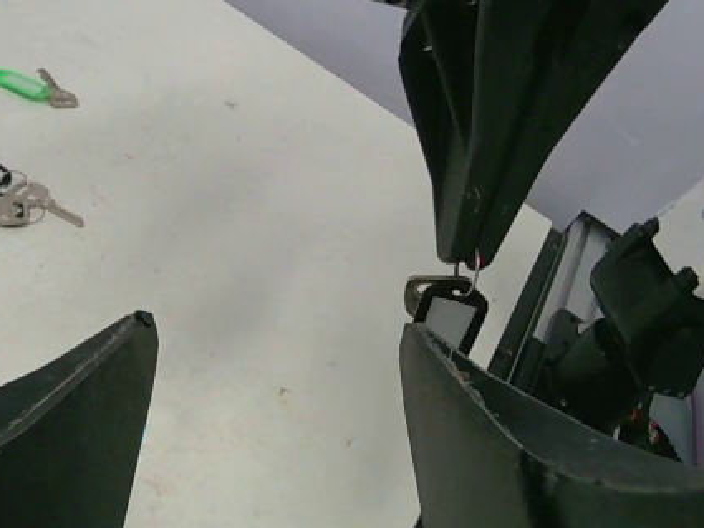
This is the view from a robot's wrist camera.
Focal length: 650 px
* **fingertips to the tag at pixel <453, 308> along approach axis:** 3.7cm
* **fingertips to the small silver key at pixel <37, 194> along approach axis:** 22.3cm
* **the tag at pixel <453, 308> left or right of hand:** right
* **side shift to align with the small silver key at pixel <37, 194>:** 17.1cm left
